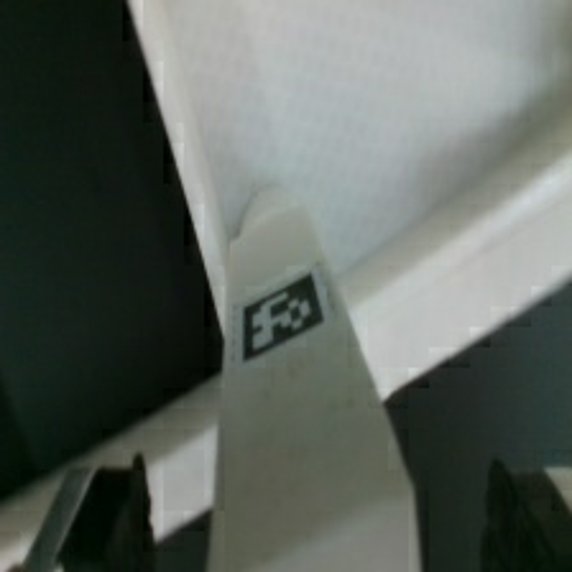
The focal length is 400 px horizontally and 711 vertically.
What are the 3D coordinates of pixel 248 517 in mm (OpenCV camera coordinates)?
(-7, 22, 66)

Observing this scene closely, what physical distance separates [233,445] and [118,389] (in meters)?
0.143

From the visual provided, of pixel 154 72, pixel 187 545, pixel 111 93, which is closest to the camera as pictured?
pixel 154 72

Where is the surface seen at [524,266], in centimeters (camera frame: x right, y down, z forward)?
(9.8, -0.3, 16.9)

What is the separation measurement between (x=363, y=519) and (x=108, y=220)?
0.154 meters

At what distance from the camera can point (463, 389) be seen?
0.210m

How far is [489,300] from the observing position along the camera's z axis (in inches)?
6.70

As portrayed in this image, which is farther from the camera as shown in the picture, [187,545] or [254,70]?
[187,545]

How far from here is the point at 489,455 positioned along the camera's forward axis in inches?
8.63

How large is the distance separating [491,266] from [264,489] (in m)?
0.135

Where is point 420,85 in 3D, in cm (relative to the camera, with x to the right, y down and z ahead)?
(5.7, -4.9, 17.8)

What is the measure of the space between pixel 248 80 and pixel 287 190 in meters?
0.031

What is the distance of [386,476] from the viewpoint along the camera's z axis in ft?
0.207

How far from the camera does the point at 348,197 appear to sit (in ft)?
0.605

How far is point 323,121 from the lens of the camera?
177 millimetres

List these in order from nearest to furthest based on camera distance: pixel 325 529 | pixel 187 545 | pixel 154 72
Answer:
pixel 325 529 → pixel 154 72 → pixel 187 545

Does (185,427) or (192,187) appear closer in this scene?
(192,187)

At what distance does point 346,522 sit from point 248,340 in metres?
0.048

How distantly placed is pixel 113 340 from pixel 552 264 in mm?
194

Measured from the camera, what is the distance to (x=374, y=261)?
7.19 inches

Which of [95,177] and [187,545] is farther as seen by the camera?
[187,545]

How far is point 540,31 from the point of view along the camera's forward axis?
0.584 feet

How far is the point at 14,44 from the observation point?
0.163 m
